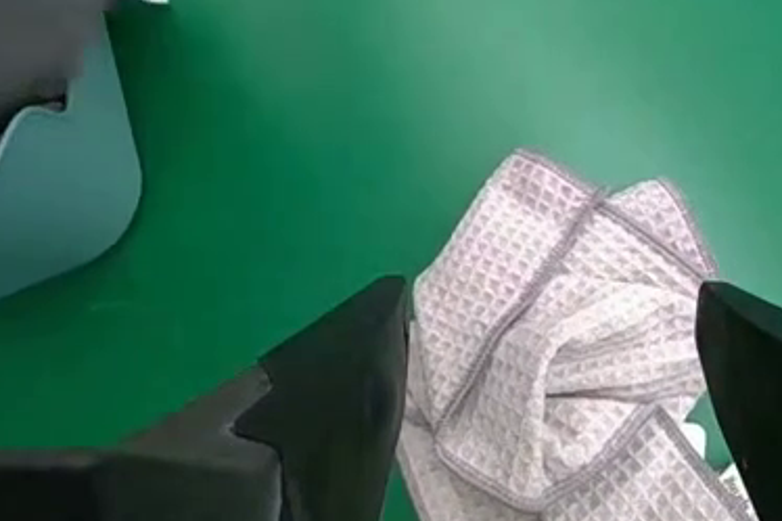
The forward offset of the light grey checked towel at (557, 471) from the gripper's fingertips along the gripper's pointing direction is 0.117 meters.
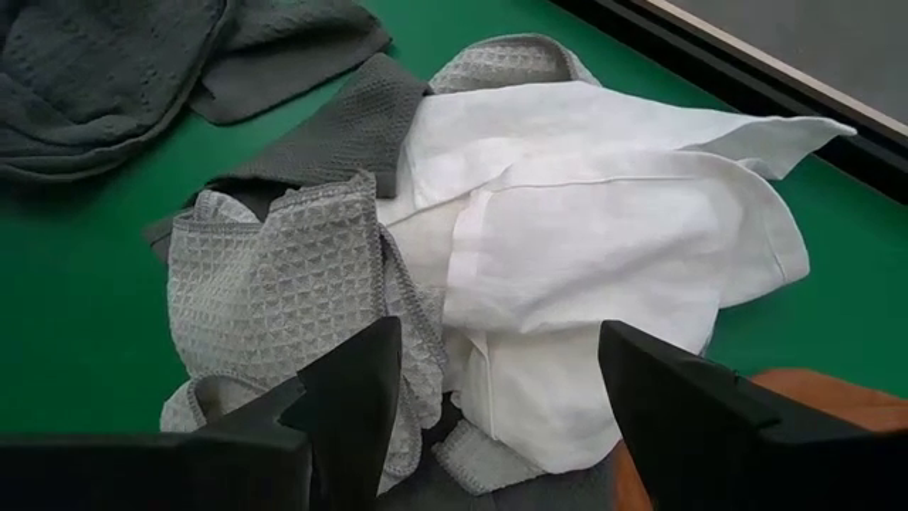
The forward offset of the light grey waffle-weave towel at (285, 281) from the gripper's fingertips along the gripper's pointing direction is 0.082 meters.
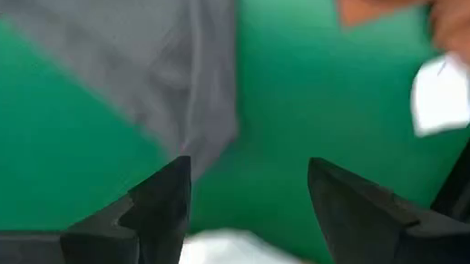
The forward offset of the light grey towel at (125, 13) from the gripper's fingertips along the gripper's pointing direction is 0.119 meters.
